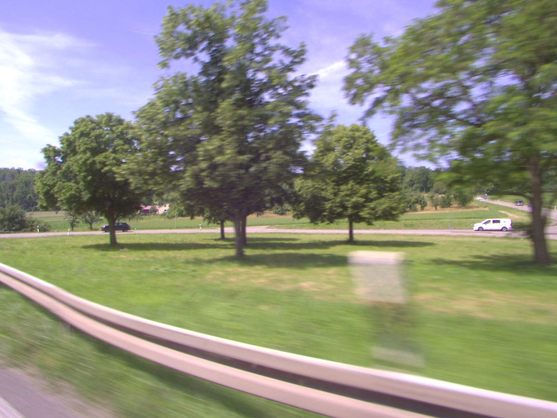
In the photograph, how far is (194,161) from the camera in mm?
15216

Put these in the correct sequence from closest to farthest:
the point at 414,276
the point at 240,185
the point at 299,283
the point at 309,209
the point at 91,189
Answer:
1. the point at 299,283
2. the point at 414,276
3. the point at 240,185
4. the point at 91,189
5. the point at 309,209

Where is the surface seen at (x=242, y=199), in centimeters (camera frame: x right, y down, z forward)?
(-194, -46, 1848)

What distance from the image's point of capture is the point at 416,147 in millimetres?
13925

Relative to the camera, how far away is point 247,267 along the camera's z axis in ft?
50.0

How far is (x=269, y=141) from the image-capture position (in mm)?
14820

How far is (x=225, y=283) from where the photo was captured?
1053 centimetres

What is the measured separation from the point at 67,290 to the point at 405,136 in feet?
42.1

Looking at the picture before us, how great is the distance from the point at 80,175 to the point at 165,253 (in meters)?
8.19

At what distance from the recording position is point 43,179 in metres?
25.3

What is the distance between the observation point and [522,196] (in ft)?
58.9

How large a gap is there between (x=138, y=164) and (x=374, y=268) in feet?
37.2

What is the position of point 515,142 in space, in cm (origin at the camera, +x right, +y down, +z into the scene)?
(748, -203, 1166)

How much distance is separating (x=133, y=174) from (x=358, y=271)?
425 inches

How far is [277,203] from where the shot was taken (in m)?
28.7

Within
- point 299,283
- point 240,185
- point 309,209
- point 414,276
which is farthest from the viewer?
point 309,209

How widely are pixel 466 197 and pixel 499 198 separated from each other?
1.65 m

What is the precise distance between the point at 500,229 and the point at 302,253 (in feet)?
156

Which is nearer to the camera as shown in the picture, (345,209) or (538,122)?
(538,122)

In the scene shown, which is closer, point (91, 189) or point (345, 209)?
point (91, 189)

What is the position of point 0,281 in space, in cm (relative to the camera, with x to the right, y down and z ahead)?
(-552, 138, 659)

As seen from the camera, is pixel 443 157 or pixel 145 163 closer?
pixel 145 163

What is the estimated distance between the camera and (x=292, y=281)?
11.2 metres
